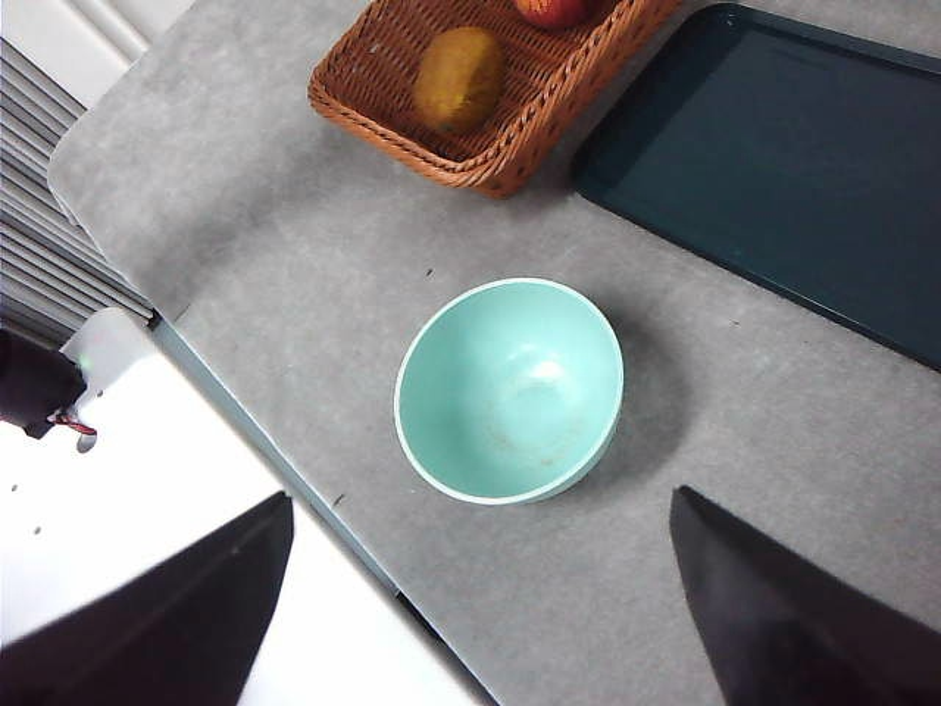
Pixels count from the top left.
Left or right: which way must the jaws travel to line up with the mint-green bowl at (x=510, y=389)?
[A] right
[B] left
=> A
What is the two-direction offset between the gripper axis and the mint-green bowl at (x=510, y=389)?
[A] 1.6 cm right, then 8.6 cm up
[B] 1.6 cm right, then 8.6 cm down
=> B
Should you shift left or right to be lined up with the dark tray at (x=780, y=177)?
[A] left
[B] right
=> B
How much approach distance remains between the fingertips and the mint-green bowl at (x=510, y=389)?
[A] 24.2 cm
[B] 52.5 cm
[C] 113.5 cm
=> A
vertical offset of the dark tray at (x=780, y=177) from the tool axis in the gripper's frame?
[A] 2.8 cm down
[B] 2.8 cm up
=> B
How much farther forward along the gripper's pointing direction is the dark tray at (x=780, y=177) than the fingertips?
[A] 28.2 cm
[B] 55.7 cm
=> A
